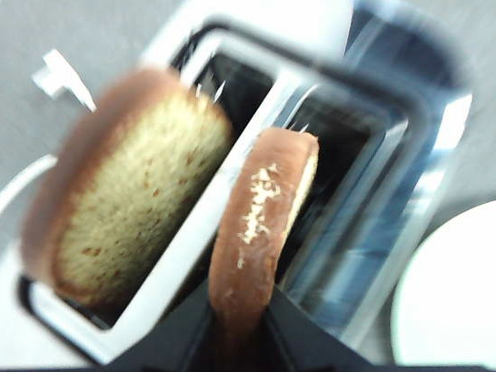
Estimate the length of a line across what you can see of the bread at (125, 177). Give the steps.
True size ≈ 10.5 cm
Edge pixels: (54, 288), (184, 87)
Apparent size = √((184 − 54)² + (288 − 87)²) = 239 px
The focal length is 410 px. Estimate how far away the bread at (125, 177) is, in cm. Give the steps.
Distance = focal length × true size / apparent size = 410 × 10.5 / 239 = 18.0 cm
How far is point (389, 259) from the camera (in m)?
0.174
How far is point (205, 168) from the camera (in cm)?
21.2
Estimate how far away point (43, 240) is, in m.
0.168
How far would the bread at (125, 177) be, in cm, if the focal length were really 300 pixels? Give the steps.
Distance = focal length × true size / apparent size = 300 × 10.5 / 239 = 13.2 cm
